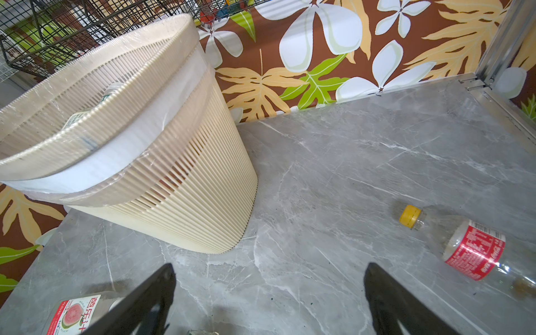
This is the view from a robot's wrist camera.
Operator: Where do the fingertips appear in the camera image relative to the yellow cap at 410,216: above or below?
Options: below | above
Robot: below
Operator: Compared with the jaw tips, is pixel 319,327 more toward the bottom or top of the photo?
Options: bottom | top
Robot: bottom
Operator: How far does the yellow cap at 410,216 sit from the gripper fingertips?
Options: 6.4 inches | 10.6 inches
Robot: 10.6 inches
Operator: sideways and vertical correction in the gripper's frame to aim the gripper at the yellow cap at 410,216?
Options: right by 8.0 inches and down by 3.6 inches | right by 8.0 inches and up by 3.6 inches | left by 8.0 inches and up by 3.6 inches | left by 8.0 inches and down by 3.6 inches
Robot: right by 8.0 inches and down by 3.6 inches
